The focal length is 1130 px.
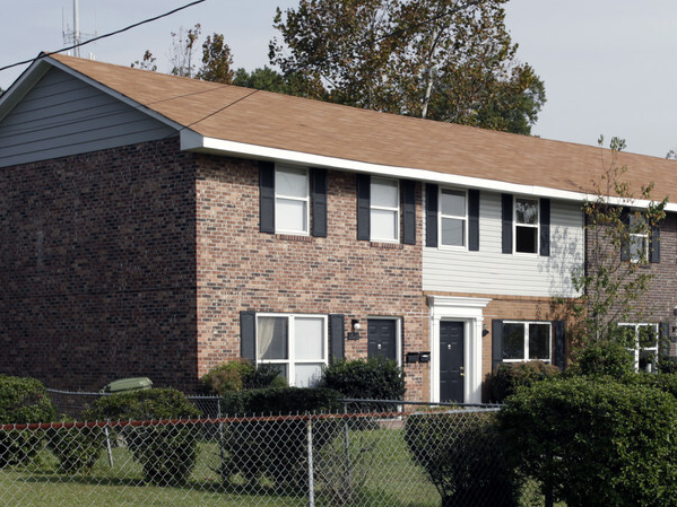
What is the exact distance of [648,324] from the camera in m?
27.5

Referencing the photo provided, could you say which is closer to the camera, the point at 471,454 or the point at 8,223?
the point at 471,454

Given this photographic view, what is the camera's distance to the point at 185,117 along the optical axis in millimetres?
21102

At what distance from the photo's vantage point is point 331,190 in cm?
2225

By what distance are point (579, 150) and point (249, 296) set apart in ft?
45.2

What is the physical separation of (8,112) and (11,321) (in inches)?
175

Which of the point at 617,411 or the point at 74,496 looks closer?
the point at 617,411

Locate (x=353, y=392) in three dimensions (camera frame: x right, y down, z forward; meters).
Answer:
(0.27, 2.56, 20.92)

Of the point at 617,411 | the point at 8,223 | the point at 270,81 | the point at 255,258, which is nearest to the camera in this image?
the point at 617,411

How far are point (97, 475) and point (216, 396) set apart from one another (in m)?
3.04

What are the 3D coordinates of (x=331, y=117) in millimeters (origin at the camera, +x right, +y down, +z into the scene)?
(-128, -3066, 26132)

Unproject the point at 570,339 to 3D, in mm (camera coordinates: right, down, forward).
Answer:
(5427, 2007, 26183)

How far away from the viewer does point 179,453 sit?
45.7ft

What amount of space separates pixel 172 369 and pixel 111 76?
6.36 meters

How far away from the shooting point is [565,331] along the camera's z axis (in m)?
26.2

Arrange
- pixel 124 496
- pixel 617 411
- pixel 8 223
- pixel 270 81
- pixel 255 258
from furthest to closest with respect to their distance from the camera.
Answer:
1. pixel 270 81
2. pixel 8 223
3. pixel 255 258
4. pixel 124 496
5. pixel 617 411

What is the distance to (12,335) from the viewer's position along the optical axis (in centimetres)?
2499

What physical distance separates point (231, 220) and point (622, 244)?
10576 mm

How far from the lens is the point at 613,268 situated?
26732 mm

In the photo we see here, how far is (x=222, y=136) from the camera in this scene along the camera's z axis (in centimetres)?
2046

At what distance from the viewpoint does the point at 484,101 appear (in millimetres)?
43773

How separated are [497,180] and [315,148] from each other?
4.53 m
